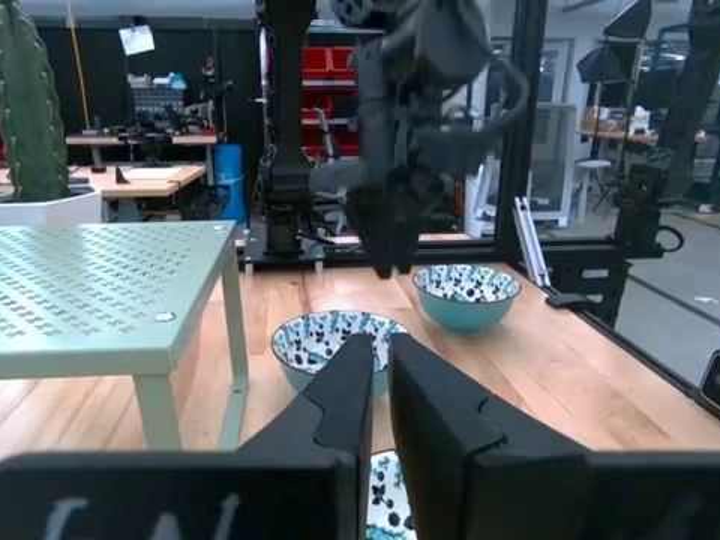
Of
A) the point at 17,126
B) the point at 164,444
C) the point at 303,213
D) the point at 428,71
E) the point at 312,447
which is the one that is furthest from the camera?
the point at 303,213

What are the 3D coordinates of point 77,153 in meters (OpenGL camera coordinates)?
(-2.078, 0.853, -3.457)

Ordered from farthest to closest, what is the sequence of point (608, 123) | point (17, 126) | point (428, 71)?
point (608, 123) → point (17, 126) → point (428, 71)

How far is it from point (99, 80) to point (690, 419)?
5.19m

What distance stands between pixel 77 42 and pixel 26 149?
4744mm

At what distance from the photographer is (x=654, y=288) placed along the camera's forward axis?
2.65 m

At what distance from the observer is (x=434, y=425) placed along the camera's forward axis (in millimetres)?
74

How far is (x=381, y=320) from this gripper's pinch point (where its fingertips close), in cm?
34.6

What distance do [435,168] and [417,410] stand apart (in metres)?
0.36

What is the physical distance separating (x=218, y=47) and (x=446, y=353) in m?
4.59

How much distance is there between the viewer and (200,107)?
4.42m

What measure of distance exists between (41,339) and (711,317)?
9.110 feet

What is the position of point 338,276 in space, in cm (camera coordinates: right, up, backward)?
(-3.4, -1.0, -72.7)

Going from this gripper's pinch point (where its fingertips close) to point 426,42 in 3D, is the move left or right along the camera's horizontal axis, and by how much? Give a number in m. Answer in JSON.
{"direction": "right", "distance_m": 0.042}

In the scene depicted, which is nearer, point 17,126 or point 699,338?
point 17,126

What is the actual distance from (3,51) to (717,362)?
80.2 centimetres

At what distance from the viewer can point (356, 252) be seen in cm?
77.7

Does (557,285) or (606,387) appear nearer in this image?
(606,387)

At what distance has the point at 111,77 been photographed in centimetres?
443.4

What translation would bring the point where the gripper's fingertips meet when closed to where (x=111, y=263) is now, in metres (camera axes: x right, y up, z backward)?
(-0.164, 0.024, -0.192)

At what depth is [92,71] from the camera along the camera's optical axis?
4.39 m

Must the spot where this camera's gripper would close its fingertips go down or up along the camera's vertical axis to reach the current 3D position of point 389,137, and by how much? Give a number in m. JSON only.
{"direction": "up", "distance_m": 0.132}

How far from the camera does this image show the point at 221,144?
4.29 m

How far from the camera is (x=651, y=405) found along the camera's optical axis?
0.43 m

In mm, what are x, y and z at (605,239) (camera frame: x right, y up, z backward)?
(417, 52, -844)

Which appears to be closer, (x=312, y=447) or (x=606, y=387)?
(x=312, y=447)

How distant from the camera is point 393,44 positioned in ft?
1.26
